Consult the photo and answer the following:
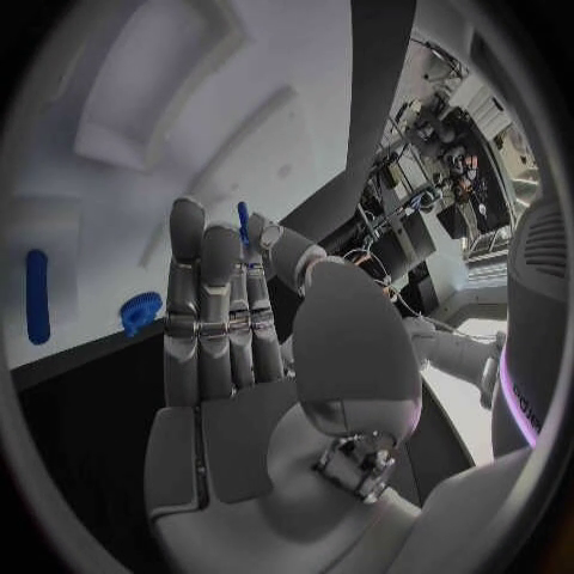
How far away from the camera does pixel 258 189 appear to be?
146 millimetres

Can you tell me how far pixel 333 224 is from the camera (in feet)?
1.638

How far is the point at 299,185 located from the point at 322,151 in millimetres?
47

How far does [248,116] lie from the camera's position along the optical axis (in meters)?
0.077

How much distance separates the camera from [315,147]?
0.444ft

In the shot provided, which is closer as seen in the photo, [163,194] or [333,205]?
[163,194]

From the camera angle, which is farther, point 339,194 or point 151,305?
point 339,194

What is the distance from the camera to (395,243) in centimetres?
106.9

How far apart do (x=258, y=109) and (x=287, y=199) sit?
12.4 centimetres

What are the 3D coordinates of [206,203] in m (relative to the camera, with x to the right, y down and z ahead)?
(-0.063, -0.055, 0.118)

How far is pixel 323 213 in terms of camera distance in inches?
13.89

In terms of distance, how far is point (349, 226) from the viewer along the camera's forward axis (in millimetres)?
1325

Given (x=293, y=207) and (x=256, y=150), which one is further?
(x=293, y=207)

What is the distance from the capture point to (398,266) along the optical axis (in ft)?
3.541

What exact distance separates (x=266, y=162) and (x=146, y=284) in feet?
0.570

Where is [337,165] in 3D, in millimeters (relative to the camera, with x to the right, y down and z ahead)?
(76, -132, 189)

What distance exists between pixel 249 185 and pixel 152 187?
0.081m
